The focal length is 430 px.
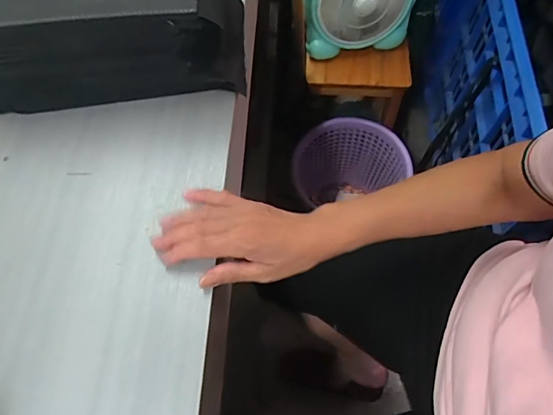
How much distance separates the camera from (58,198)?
0.475m

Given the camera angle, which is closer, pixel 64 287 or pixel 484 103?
pixel 64 287

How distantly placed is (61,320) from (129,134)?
0.208 m

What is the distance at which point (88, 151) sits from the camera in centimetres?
49.0

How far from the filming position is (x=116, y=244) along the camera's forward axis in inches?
17.65

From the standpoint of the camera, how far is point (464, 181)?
43.0 cm

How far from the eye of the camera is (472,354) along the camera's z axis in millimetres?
389

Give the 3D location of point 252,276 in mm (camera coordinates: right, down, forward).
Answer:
(-22, 65, 415)

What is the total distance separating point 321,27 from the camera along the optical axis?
2.882 ft

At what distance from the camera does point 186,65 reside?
1.553 ft

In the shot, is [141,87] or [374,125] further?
[374,125]

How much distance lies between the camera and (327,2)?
84.9cm

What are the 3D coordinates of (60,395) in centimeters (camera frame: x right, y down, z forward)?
(-19.1, 16.5, 39.1)

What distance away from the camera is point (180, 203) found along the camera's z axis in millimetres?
445

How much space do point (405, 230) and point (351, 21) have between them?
58.7 cm

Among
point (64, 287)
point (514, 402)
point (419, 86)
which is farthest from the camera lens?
point (419, 86)

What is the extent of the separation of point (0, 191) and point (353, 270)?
0.406m

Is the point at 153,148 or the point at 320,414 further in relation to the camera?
the point at 320,414

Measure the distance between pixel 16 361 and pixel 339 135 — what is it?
33.29 inches

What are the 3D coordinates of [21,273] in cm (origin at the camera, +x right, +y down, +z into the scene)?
(-25.7, 6.5, 44.2)

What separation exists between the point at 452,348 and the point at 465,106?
26.32 inches

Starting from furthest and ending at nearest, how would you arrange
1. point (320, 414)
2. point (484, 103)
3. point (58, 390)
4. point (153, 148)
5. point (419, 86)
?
1. point (419, 86)
2. point (320, 414)
3. point (484, 103)
4. point (153, 148)
5. point (58, 390)

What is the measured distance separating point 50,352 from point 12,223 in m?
0.146
